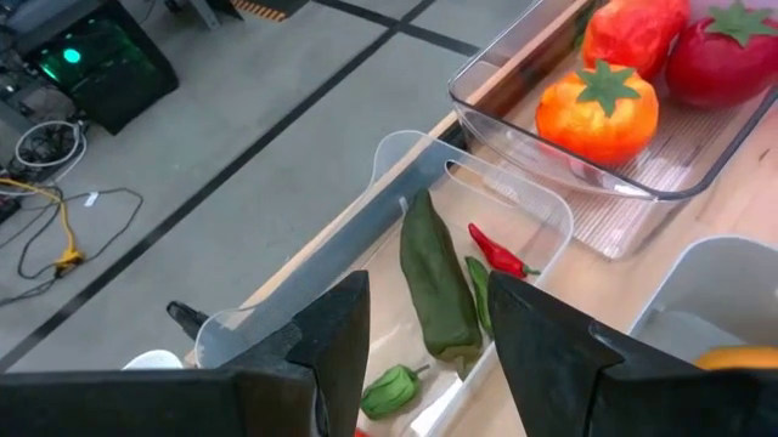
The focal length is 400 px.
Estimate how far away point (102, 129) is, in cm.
219.6
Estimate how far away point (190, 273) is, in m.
1.49
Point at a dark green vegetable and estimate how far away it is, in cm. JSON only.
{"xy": [435, 279], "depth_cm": 25.9}
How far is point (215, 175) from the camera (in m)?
1.74
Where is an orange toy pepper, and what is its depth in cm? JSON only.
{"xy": [598, 109], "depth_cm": 26.7}
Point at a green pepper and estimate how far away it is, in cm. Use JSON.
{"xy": [393, 390], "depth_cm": 24.0}
